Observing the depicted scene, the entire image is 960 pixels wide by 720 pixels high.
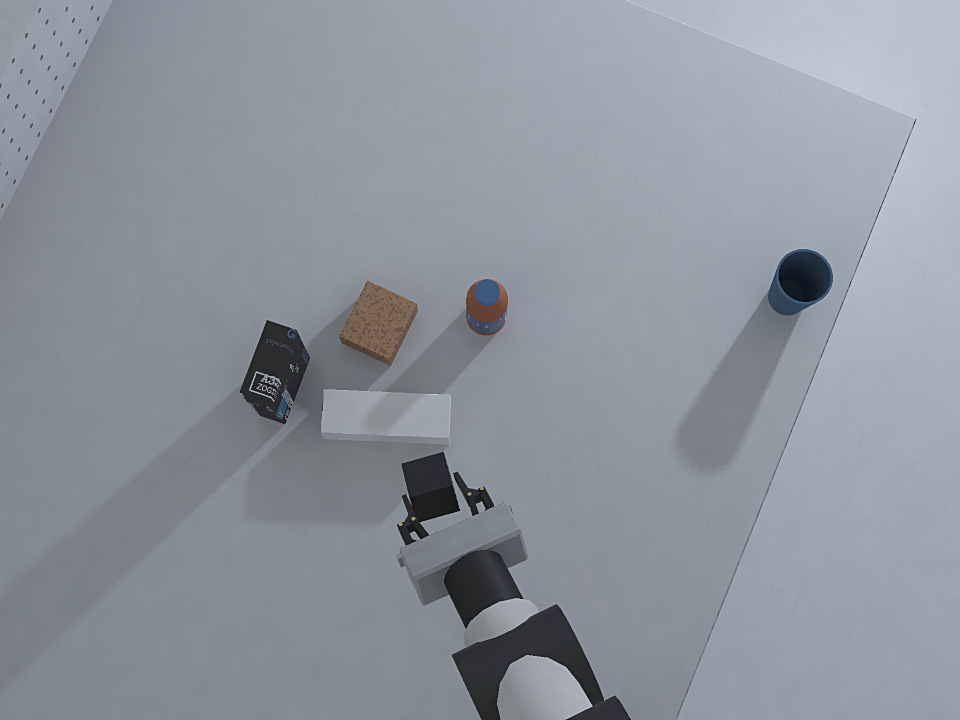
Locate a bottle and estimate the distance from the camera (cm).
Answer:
(486,307), 190.3 cm

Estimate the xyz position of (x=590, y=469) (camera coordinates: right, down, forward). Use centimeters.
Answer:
(13.8, 13.6, 198.1)

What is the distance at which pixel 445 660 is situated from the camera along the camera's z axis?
6.348 ft

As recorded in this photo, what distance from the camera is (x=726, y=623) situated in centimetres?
280.5

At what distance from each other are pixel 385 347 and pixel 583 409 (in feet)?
0.854

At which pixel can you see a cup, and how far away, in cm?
(799, 281), 201.6 cm

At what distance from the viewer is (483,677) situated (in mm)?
1545

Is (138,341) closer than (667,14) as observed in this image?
Yes

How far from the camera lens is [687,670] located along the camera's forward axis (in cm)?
193.5

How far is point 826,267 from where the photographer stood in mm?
1928

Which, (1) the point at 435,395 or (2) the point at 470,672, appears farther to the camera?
(1) the point at 435,395

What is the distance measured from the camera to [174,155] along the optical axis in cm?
205.5

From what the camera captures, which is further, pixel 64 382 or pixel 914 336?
pixel 914 336

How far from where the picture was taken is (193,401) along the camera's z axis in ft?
6.540

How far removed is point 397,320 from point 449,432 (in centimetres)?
15.3

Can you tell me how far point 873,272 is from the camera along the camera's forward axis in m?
2.930

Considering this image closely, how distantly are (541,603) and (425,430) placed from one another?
10.08 inches

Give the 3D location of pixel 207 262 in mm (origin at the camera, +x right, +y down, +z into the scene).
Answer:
(-347, -124, 2028)

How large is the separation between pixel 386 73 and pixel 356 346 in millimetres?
372
